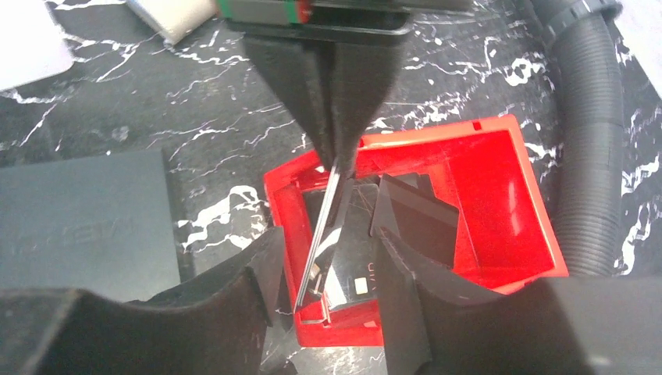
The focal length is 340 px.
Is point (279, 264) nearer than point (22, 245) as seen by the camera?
Yes

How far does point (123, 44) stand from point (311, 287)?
0.801 ft

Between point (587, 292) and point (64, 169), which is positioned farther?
point (64, 169)

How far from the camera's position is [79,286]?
203 millimetres

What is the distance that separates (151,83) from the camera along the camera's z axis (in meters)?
0.265

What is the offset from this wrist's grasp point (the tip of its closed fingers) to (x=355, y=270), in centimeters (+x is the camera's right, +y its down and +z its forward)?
(2.0, 4.0, 10.0)

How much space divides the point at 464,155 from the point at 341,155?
0.174 m

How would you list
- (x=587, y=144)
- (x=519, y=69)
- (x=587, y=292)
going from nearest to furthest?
1. (x=587, y=292)
2. (x=587, y=144)
3. (x=519, y=69)

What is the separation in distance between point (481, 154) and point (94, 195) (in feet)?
0.913

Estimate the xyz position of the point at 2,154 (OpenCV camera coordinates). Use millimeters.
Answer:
(-226, -25, 230)

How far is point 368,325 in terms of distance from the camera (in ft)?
0.655

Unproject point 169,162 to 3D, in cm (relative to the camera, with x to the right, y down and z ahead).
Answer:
(-12.2, -2.1, 25.5)

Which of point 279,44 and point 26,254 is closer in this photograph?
point 279,44

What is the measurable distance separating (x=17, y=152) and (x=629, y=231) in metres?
0.546

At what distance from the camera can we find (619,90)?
1.068ft

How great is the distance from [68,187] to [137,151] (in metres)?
0.046

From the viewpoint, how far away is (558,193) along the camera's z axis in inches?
13.23

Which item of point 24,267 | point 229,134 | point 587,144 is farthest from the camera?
point 587,144

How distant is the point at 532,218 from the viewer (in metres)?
0.234

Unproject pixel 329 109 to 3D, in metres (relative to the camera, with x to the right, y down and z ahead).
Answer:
(-0.001, -0.032, 0.132)

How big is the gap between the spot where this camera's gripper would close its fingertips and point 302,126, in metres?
0.048

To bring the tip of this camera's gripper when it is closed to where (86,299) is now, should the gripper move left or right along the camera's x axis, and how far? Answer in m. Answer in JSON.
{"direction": "left", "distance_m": 0.023}

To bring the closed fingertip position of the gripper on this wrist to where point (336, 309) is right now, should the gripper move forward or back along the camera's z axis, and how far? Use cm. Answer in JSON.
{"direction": "forward", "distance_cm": 9.1}

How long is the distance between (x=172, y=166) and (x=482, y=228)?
0.253m

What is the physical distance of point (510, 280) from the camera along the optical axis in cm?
22.2

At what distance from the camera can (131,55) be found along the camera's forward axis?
0.266 m

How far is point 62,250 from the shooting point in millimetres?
205
